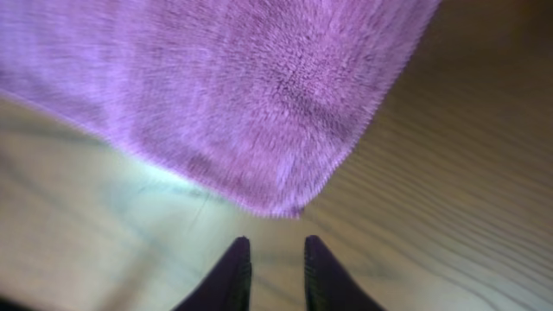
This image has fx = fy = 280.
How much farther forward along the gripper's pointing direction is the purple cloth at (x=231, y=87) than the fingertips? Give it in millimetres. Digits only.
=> 75
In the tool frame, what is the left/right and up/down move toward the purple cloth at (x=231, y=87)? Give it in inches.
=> 0.9 to the left, 1.7 up
